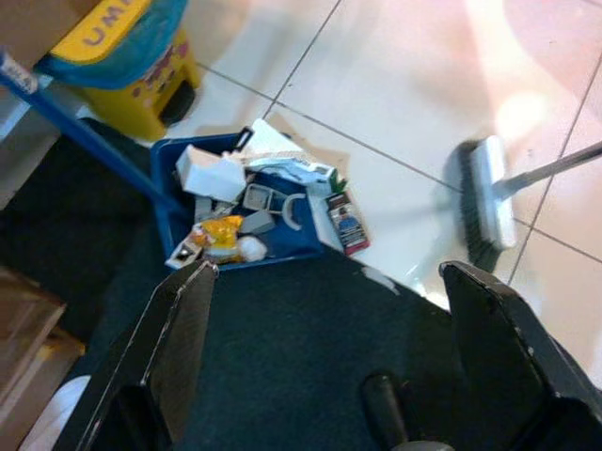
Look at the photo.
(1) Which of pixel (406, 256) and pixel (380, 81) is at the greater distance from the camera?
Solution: Pixel (380, 81)
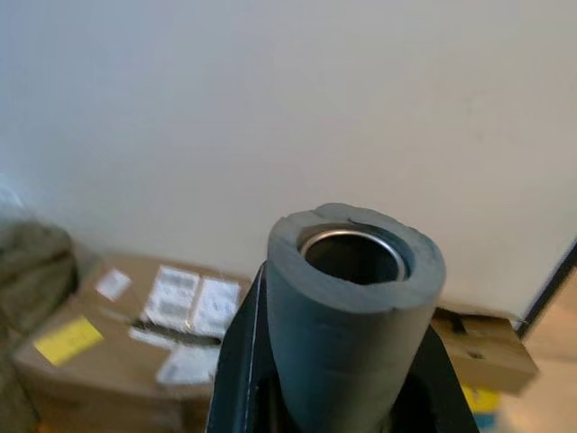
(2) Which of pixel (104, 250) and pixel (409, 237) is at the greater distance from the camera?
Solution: Pixel (104, 250)
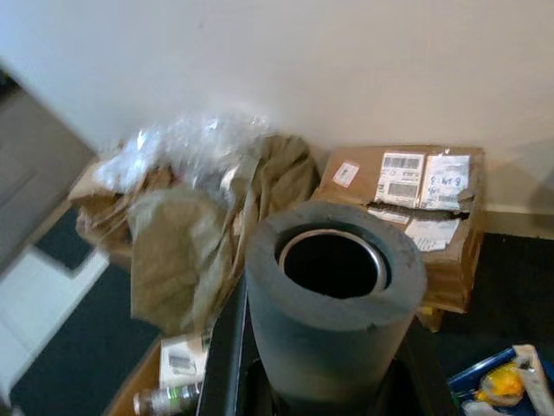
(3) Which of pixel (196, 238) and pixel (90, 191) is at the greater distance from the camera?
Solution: Pixel (90, 191)
